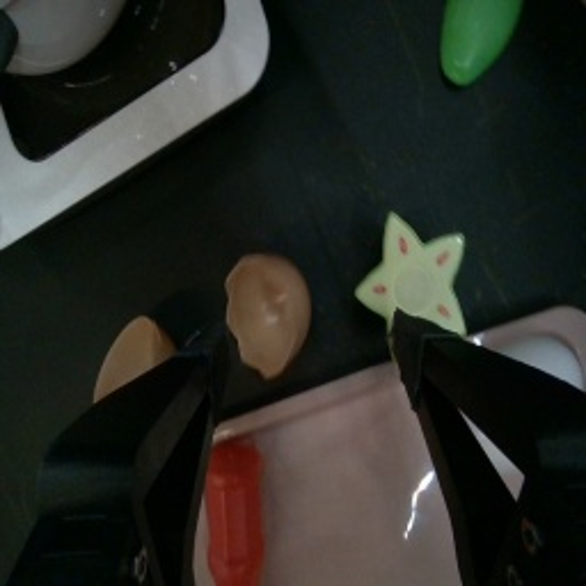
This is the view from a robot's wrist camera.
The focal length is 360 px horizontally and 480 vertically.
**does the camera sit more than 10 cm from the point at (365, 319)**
yep

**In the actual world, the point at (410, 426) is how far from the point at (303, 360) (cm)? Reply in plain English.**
The distance of the point at (410, 426) from the point at (303, 360) is about 7 cm.

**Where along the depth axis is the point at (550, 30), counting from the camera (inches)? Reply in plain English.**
The point at (550, 30) sits 9 in from the camera.

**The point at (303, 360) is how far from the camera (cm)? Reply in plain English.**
The depth of the point at (303, 360) is 23 cm.

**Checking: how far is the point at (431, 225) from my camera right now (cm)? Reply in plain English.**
The estimated depth of the point at (431, 225) from the camera is 22 cm.

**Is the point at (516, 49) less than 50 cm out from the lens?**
yep

